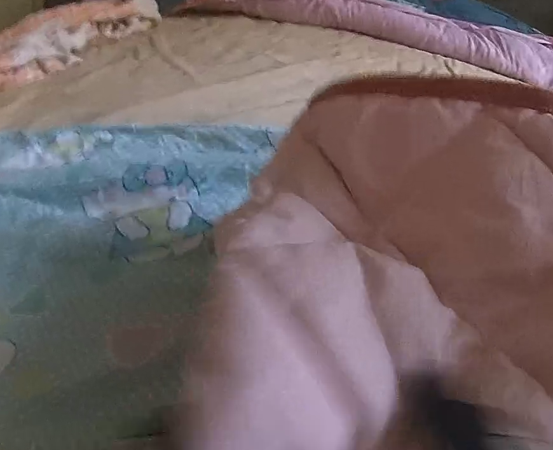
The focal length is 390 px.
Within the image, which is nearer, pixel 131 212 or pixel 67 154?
pixel 131 212

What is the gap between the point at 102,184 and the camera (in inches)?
11.18

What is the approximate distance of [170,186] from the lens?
285 millimetres

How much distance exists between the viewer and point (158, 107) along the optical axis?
1.397 feet

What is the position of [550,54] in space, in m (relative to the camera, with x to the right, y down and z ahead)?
(0.758, -0.529, 0.852)

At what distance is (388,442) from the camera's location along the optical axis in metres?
0.092

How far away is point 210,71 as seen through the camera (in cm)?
54.4

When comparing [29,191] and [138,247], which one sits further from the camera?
[29,191]

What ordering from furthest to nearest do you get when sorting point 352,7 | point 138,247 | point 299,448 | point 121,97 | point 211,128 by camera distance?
1. point 352,7
2. point 121,97
3. point 211,128
4. point 138,247
5. point 299,448

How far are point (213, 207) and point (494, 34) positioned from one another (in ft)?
3.276

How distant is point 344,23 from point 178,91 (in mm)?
571

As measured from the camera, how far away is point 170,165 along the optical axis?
0.986 ft

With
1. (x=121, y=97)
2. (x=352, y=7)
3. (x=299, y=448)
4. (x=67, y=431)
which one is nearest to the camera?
(x=299, y=448)

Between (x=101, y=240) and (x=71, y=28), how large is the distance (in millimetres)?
668

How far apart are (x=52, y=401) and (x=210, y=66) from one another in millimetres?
525

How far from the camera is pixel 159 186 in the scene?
285mm

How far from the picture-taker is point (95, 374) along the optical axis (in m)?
0.173

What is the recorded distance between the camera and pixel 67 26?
0.657m

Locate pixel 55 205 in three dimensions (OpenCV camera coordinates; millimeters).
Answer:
(-167, -19, 262)

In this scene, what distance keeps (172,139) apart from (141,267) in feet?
0.520

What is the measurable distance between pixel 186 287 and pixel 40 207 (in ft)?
0.462

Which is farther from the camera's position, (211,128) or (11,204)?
(211,128)

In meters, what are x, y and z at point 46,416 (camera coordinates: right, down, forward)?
(-0.117, 0.088, 0.152)
